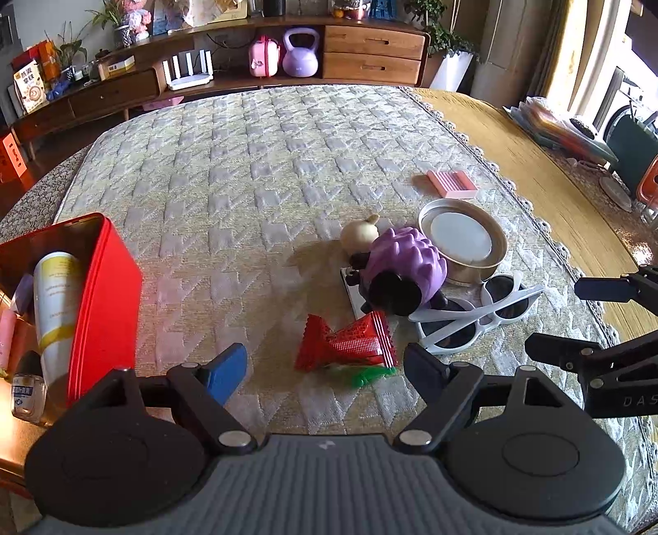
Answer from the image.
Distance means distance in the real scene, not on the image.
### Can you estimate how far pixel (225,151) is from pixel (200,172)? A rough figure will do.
4 centimetres

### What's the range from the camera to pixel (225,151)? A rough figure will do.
31 centimetres

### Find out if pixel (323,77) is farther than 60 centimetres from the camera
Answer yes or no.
yes

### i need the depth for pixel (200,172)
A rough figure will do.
29 centimetres

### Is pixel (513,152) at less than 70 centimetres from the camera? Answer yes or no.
yes

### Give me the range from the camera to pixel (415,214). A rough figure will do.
26 centimetres

